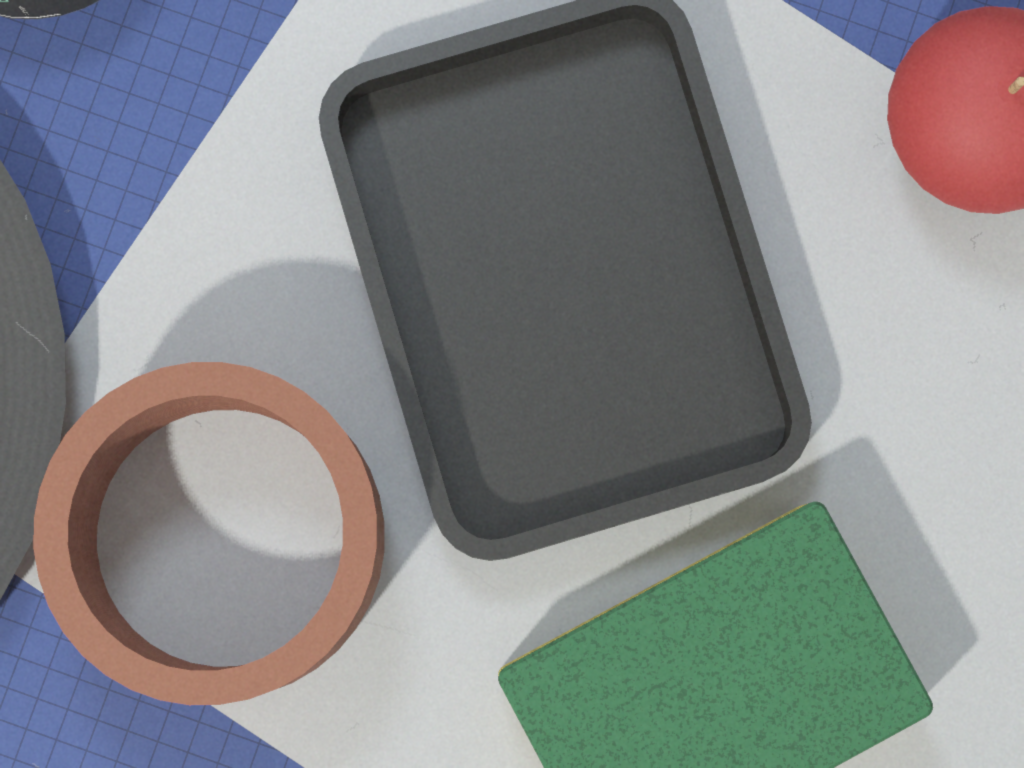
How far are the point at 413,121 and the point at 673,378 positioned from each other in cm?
11.0

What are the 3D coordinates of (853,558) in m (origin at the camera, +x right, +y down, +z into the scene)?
(0.097, 0.050, 0.661)

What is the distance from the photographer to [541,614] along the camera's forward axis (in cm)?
68.8

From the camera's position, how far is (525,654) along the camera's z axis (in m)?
0.676

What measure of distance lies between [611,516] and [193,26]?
19.5 cm

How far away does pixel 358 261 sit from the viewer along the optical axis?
0.679m

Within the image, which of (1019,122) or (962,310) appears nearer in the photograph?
(1019,122)

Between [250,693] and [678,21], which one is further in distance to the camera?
[678,21]

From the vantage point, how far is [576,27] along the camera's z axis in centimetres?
69.6

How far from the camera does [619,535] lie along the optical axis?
0.691 metres

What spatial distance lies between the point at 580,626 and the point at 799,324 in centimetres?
11.6

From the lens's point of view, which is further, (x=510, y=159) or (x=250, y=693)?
(x=510, y=159)

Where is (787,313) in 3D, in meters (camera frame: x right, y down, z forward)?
(0.083, -0.021, 0.698)

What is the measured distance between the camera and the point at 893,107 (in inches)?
26.41

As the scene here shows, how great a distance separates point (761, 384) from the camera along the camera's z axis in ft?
2.272

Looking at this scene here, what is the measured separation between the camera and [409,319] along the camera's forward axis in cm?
69.3

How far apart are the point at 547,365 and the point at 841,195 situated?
10.3 cm

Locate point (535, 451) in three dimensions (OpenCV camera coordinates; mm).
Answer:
(7, 20, 690)

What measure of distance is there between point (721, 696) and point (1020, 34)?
20.4cm

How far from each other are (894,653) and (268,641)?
0.182m

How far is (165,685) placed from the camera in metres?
0.638
